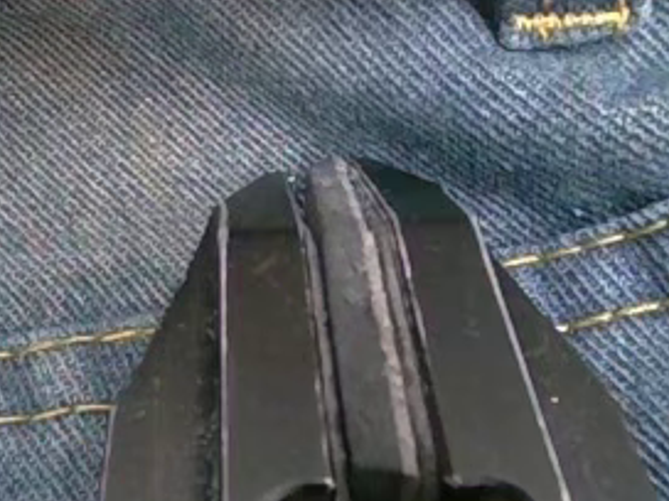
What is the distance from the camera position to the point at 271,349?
6.6 cm

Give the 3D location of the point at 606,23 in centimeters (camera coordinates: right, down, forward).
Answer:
(2.6, -2.2, 9.3)

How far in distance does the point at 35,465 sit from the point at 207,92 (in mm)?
42

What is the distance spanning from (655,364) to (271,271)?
0.041m

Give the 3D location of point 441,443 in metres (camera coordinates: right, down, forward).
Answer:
(0.007, 0.012, 0.062)

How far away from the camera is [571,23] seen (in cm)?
9.4

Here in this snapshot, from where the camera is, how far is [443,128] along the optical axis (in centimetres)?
9.9

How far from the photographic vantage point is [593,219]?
98 mm

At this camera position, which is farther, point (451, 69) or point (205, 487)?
point (451, 69)

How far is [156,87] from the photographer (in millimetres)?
101

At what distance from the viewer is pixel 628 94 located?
0.312 ft

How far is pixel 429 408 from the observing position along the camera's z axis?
64 millimetres

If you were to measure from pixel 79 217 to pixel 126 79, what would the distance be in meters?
0.015

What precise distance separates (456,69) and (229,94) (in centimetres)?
2.3

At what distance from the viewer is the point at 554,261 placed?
9.7 centimetres

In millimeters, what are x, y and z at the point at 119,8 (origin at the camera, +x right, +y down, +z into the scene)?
(-23, -26, 100)

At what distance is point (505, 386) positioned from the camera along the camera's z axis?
0.065m

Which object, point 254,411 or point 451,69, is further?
point 451,69

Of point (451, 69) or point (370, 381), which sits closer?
point (370, 381)
